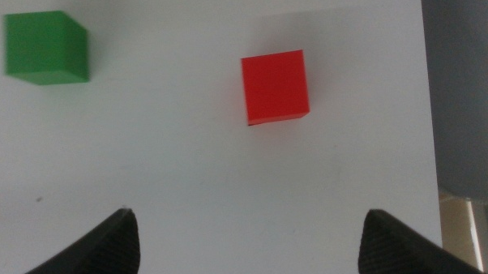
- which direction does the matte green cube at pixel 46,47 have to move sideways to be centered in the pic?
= right
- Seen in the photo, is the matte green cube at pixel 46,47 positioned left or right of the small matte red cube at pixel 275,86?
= left
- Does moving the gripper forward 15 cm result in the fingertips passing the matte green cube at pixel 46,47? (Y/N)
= N
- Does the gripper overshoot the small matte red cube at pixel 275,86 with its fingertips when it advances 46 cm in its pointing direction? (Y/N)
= Y
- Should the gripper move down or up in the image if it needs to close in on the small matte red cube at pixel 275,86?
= up
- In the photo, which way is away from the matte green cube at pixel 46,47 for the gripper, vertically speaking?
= down
